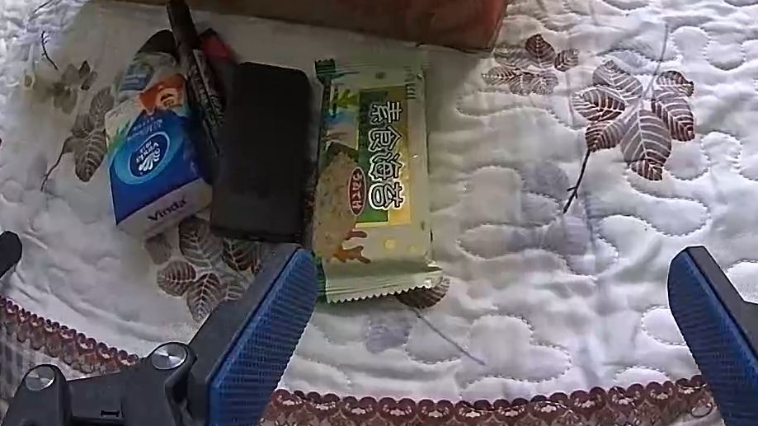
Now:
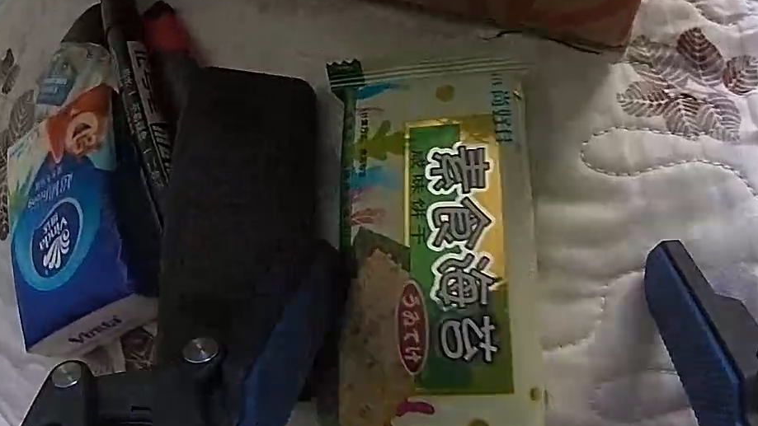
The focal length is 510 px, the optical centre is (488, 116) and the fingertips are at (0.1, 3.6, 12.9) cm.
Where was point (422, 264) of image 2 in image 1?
[364, 159]
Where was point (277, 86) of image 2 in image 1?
[286, 74]
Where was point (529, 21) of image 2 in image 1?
[430, 37]
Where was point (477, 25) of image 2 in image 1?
[404, 41]
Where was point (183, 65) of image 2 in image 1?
[227, 64]
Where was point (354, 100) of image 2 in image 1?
[329, 80]
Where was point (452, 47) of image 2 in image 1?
[388, 52]
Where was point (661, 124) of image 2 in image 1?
[506, 88]
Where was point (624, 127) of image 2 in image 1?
[484, 91]
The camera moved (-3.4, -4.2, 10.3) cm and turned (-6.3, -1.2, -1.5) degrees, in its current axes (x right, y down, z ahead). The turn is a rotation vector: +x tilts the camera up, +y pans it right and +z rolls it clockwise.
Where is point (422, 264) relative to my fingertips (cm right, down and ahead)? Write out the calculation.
Match in image 1: (364, 159)
Lens distortion: small
With the camera's turn undone = (364, 159) rotated by (6.3, 1.2, 1.5) degrees = (375, 100)
Disparity in y = 100 - 264 = -164 px
Pixels from centre = 100 - 116 = -16 px
Depth = (focal length * move down - pixels from centre * move ahead) / disparity = (510 * (-4.2) - (-16) * 10.3) / (-164) = (-2142 - (-164.8)) / (-164) = -1977.2 / (-164) = 12.1 cm
Right of the camera = (x - centre x) * depth / focal length = (422 - 488) * 12.1 / 510 = -1.6 cm
Down from the camera = (y - centre y) * depth / focal length = (264 - 116) * 12.1 / 510 = 3.5 cm
Offset = (right, down, depth) - fingertips = (-1.6, 3.5, 12.1) - (0.1, 3.6, 12.9) = (-1.7, -0.1, -0.8) cm
Would the fingertips close on that exact spot? yes
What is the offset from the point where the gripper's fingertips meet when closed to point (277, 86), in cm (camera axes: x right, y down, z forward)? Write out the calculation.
Match in image 1: (286, 74)
Lens distortion: small
With the camera's turn undone = (286, 74) rotated by (6.3, 1.2, 1.5) degrees = (297, 12)
Disparity in y = 12 - 86 = -74 px
Pixels from centre = 12 - 116 = -104 px
Depth = (focal length * move down - pixels from centre * move ahead) / disparity = (510 * (-4.2) - (-104) * 10.3) / (-74) = (-2142 - (-1071.2)) / (-74) = -1070.8 / (-74) = 14.5 cm
Right of the camera: about -6.4 cm
Down from the camera: about -0.9 cm
Offset = (right, down, depth) - fingertips = (-6.4, -0.9, 14.5) - (0.1, 3.6, 12.9) = (-6.5, -4.5, 1.6) cm
Would the fingertips close on that exact spot? no
